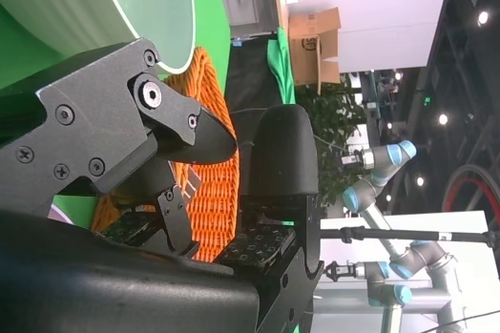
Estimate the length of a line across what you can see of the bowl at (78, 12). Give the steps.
True size ≈ 13.5 cm
Edge pixels: (19, 22), (195, 22)
Size in pixels = 195 - 19 = 176 px
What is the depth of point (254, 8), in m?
2.247
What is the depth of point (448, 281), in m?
1.695
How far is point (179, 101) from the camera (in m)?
0.134
